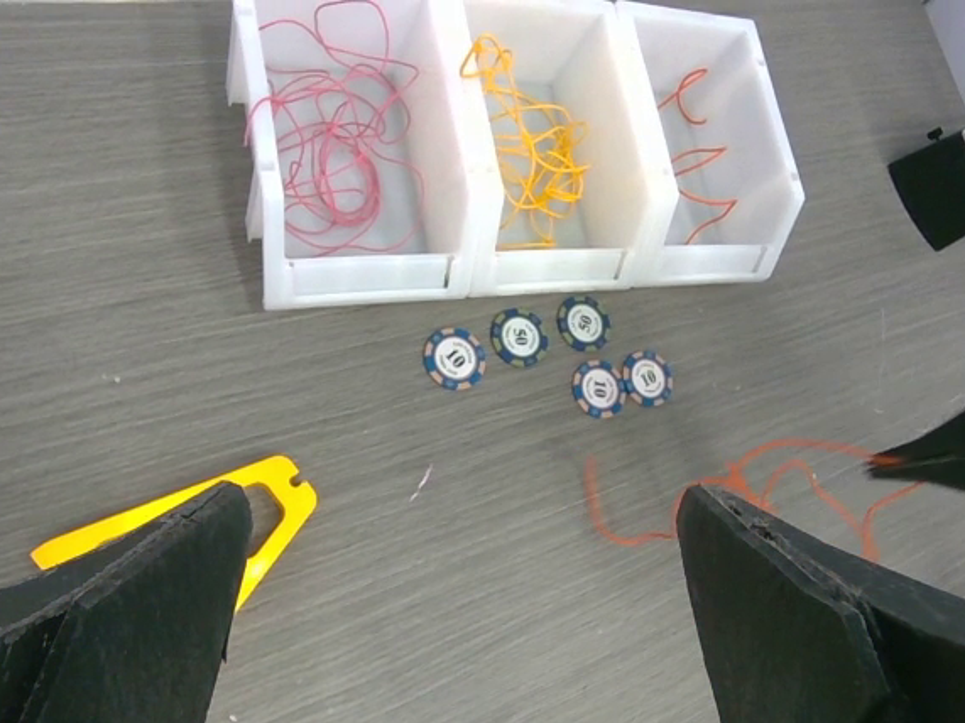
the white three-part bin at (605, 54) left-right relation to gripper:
Right.
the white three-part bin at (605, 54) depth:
18.6 inches.
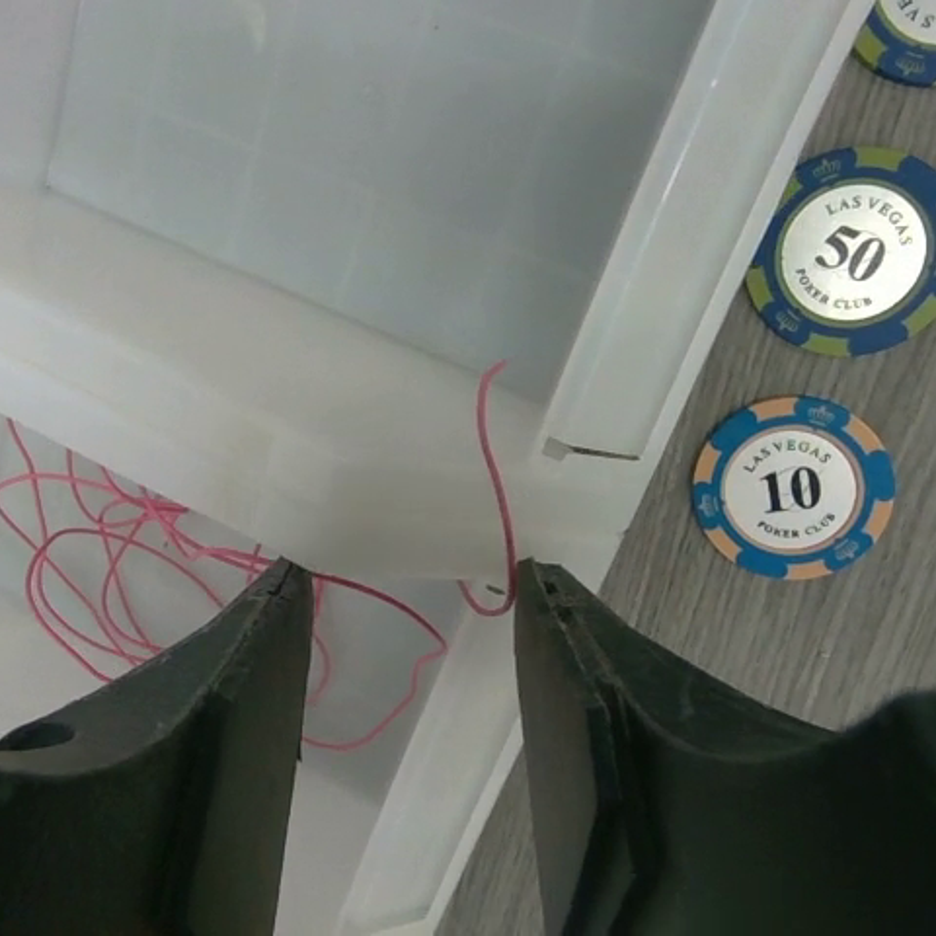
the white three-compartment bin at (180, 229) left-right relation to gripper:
Left.
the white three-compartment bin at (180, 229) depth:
8.1 inches.
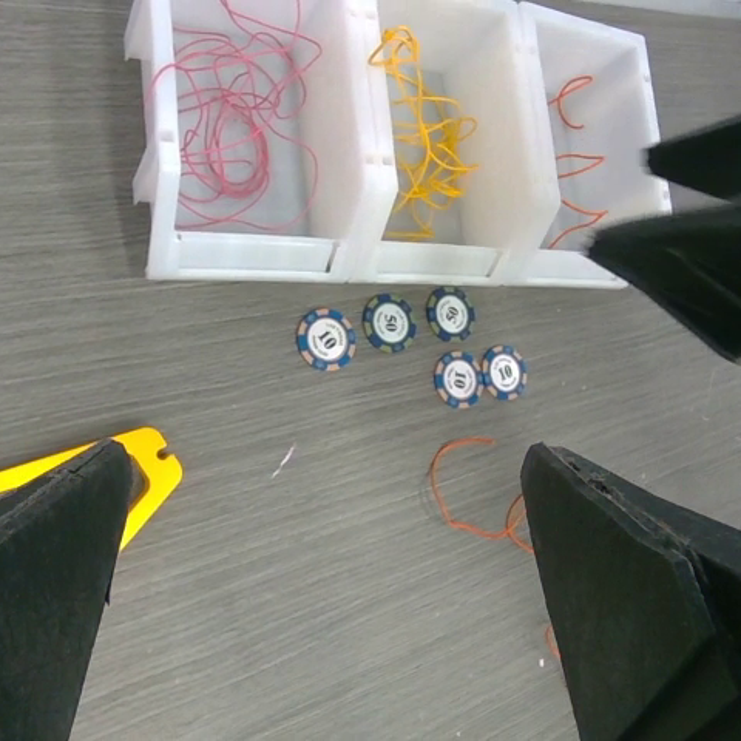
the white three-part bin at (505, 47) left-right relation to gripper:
Right.
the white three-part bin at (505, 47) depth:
17.2 inches.
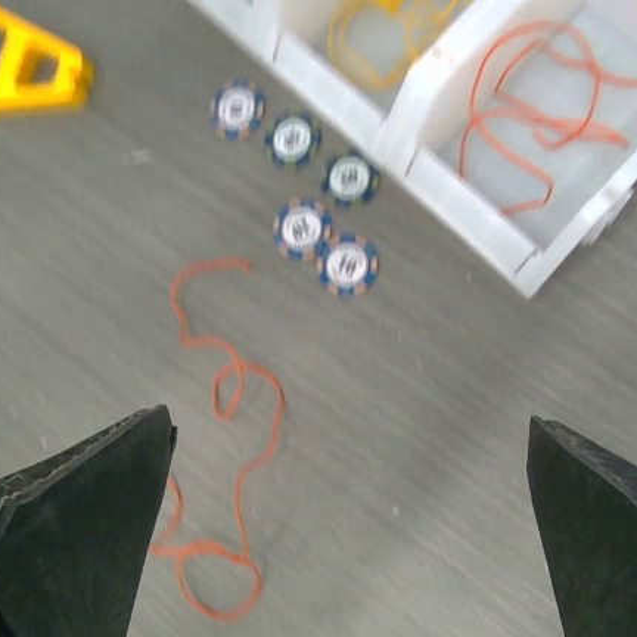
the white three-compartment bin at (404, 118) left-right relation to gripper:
Right.
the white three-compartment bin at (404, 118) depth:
14.4 inches.
